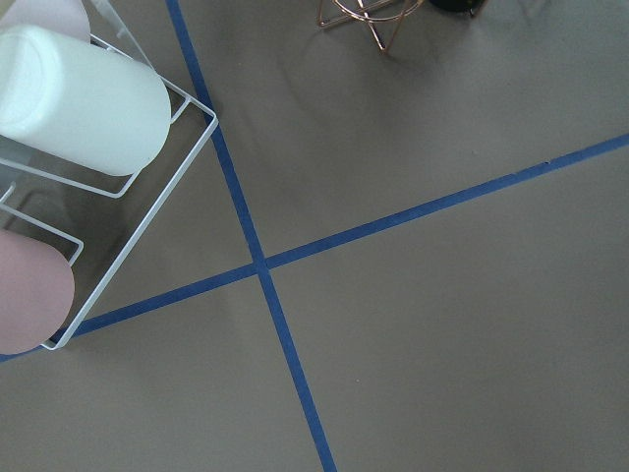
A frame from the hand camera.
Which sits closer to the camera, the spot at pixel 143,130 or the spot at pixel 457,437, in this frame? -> The spot at pixel 143,130.
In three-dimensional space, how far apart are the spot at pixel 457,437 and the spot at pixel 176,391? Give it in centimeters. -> Around 23.4 centimeters.
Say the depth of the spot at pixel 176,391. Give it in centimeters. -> Around 36.8 centimeters.
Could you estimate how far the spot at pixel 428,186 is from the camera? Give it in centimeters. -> Around 39.5 centimeters.
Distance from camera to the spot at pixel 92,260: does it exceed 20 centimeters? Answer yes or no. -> Yes.
